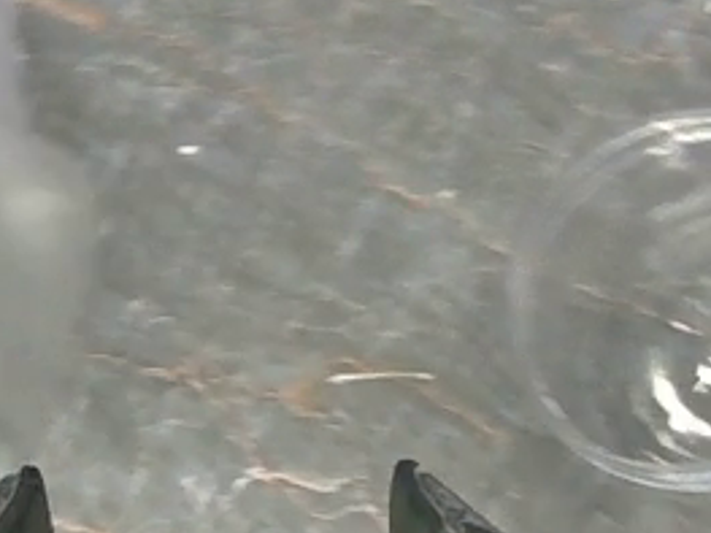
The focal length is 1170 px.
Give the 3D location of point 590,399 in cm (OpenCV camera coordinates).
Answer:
(6.3, 3.7, 32.4)

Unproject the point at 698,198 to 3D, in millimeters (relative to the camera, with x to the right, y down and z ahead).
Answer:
(91, -17, 327)

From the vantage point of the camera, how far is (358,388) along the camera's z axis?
1.177 feet

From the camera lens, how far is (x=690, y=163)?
33.2cm

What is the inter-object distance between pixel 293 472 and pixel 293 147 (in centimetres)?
11.0

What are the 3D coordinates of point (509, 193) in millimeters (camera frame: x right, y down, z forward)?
(44, -21, 354)

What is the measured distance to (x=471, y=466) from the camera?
33.4cm

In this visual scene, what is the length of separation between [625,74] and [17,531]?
27.0 cm

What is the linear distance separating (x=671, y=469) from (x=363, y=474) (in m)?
0.089

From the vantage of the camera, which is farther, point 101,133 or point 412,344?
point 101,133

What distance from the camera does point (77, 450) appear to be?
40.3 centimetres

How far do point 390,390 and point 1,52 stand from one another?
24.3 centimetres

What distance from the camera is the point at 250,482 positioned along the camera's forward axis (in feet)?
1.202

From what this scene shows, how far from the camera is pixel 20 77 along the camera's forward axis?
0.475 meters

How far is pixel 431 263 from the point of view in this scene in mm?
360

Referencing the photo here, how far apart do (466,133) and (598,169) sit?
0.044 m

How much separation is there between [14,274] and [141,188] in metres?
0.065

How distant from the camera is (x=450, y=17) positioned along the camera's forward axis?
38.3cm

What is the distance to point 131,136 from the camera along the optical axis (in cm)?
43.4
